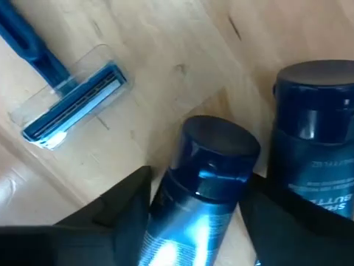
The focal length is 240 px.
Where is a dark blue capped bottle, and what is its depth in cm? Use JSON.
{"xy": [218, 159], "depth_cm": 7.3}
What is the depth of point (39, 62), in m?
0.08
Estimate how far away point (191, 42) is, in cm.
8.5
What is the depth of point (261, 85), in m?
0.09
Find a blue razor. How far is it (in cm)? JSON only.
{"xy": [67, 111], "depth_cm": 7.9}
